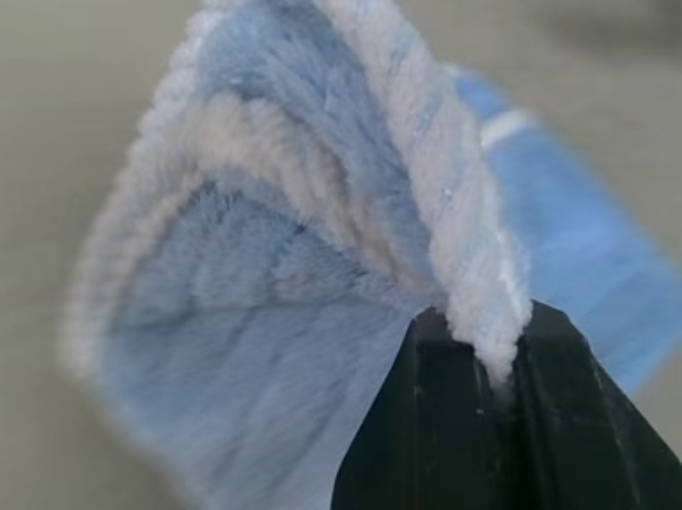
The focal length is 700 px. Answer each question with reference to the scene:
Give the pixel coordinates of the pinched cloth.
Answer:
(325, 234)

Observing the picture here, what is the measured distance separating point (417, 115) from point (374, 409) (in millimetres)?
32

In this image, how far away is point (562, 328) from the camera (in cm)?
7.4

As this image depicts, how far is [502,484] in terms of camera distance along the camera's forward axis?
6.6cm

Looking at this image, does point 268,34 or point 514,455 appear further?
point 268,34

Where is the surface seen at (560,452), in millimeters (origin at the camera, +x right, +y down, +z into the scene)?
(20, 18, 61)

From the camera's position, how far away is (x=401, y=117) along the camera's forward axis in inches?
3.07

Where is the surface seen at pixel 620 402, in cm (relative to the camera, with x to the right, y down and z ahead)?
(2.8, 1.5, 6.7)

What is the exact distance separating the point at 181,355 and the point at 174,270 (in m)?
0.019

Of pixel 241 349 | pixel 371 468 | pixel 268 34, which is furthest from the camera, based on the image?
pixel 241 349

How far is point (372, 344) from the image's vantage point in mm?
132

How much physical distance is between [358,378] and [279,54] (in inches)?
2.44

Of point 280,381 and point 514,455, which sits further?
point 280,381

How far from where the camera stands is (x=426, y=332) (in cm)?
7.4

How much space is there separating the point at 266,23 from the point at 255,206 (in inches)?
1.20

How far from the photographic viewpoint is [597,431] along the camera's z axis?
63 millimetres

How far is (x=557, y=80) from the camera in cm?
30.9

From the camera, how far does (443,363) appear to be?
0.070 meters
